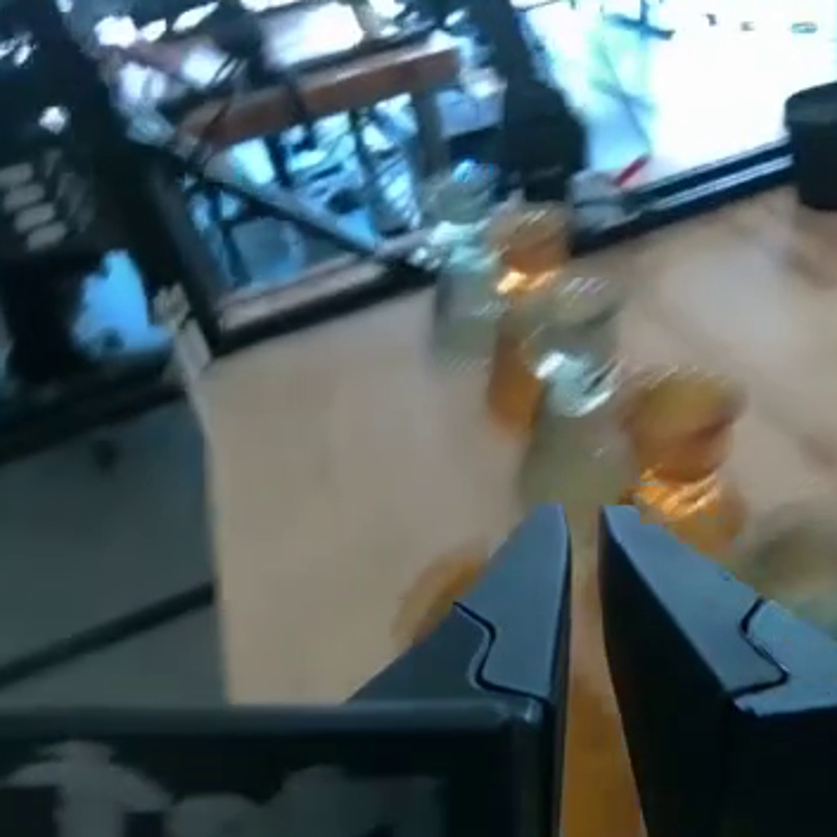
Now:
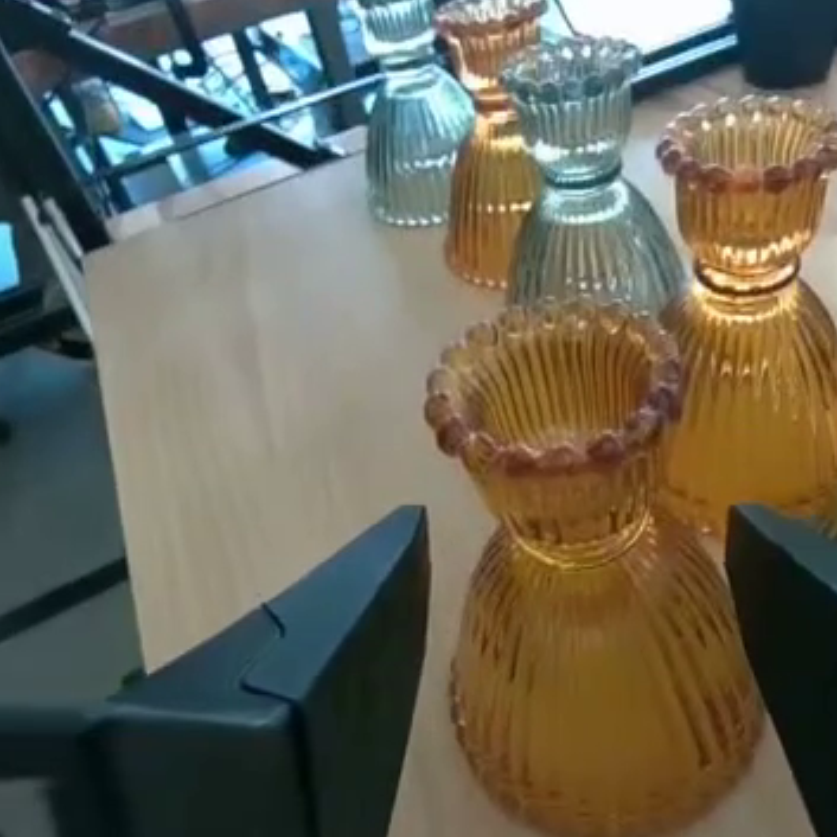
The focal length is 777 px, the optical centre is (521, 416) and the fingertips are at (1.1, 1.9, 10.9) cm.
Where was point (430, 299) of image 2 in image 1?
[471, 431]
